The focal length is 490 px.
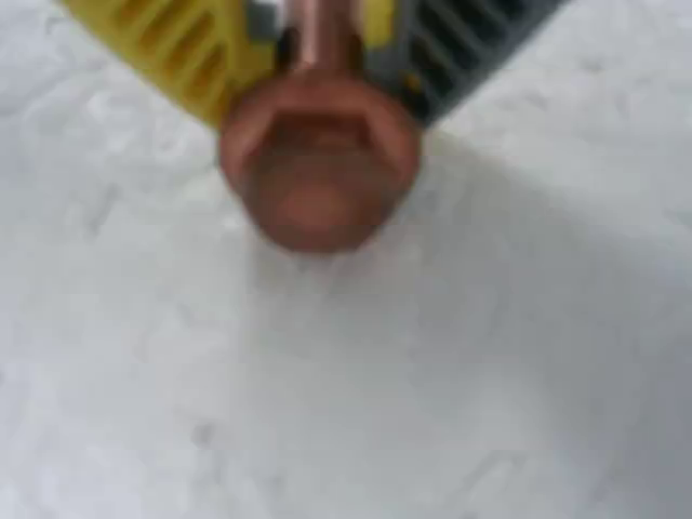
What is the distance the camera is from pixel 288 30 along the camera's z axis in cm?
7.7

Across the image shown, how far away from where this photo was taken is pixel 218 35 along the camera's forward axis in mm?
73

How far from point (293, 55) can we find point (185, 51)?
16 millimetres

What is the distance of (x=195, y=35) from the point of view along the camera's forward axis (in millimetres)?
74

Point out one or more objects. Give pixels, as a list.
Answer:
- white mat (346, 411)
- copper bolt (318, 163)

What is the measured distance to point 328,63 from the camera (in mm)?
75

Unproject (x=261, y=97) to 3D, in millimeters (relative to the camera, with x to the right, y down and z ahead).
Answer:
(-11, -24, 75)

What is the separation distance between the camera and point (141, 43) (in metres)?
0.07

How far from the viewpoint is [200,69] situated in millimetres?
77

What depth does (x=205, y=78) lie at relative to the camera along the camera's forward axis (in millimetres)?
79

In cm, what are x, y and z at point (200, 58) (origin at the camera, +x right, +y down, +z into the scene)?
(-2.0, -3.0, 7.5)

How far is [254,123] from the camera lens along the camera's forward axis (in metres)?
0.07

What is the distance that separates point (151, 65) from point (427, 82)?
1.66 inches

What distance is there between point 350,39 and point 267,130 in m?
0.02
